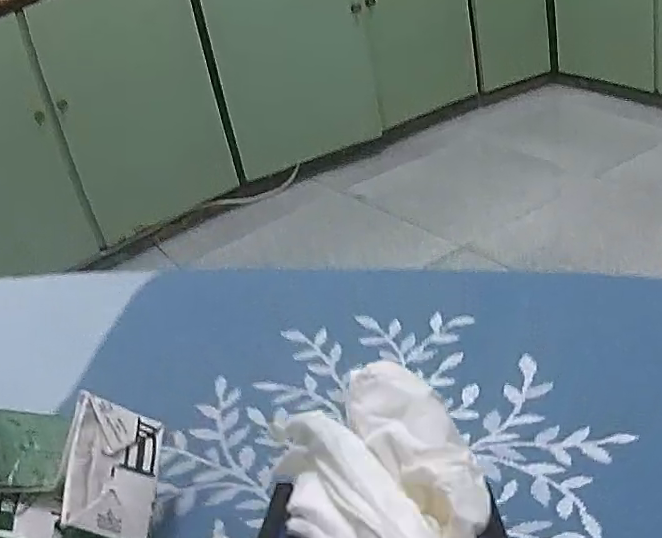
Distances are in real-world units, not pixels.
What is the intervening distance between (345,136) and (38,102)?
2.959 feet

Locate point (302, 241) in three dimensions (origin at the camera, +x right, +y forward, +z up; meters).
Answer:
(-0.069, 1.490, 0.067)

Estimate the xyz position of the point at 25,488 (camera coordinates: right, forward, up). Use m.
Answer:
(-0.108, 0.184, -0.072)

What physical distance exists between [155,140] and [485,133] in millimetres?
1003

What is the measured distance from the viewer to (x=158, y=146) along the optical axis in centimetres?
155.1

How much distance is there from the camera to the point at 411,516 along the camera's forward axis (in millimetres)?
92

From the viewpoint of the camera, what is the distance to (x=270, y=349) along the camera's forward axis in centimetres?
30.4

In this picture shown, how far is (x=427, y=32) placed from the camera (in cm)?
184.9

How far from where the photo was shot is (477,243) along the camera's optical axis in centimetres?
132.5

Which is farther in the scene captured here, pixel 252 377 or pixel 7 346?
pixel 7 346

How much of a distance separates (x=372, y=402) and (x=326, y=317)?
21.0 cm

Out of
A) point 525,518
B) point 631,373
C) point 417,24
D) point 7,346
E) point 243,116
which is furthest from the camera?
point 417,24

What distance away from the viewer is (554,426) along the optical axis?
22.4 cm

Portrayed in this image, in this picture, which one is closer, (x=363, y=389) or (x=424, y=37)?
(x=363, y=389)

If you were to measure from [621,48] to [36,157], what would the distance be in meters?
1.893

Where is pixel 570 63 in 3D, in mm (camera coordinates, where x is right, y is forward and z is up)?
(897, 2147, 818)

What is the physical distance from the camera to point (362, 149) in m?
1.945

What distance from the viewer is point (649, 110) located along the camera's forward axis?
6.140ft

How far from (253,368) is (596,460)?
0.542 feet

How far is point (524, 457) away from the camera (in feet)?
0.706

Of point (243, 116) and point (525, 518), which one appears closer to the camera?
point (525, 518)

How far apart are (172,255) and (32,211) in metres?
0.393

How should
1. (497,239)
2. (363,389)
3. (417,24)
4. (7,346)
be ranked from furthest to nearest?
(417,24) → (497,239) → (7,346) → (363,389)
